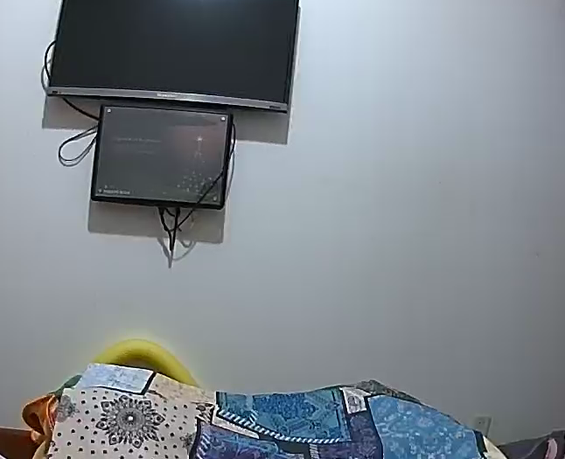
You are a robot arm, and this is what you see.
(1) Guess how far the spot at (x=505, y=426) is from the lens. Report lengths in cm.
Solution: 187.9 centimeters
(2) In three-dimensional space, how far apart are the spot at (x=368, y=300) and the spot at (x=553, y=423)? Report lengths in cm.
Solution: 102.1 centimeters
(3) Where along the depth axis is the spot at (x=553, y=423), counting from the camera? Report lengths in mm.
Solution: 1925 millimeters
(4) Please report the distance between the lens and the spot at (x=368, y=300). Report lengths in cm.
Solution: 175.0 centimeters
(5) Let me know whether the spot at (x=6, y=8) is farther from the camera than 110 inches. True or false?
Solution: false
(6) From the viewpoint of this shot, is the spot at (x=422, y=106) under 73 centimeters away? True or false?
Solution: false
